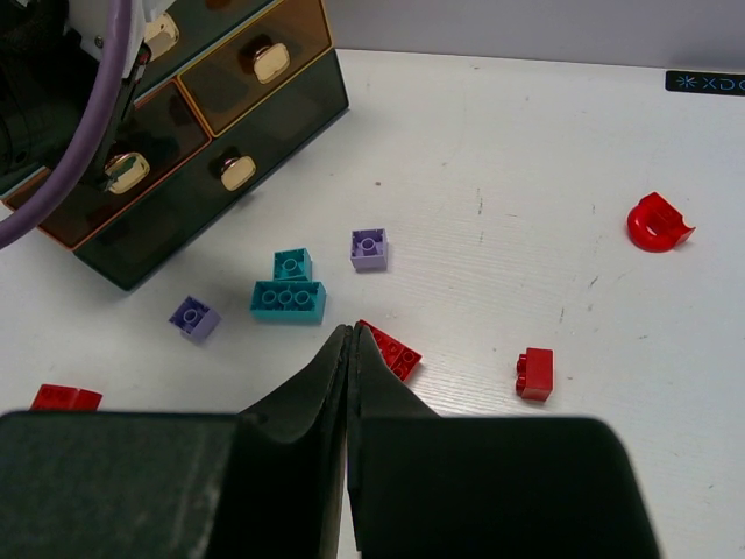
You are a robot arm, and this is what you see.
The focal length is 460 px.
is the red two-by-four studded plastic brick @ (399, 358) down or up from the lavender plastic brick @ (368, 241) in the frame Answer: down
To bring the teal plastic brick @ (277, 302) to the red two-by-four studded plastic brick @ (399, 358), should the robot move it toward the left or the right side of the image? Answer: right
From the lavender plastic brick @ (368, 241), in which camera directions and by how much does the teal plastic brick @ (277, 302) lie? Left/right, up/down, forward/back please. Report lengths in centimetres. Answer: 8.4 cm to the left; 5.7 cm down; 1.1 cm back
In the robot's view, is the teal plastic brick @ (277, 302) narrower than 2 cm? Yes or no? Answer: no
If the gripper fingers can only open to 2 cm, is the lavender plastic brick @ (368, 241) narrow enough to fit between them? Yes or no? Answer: no
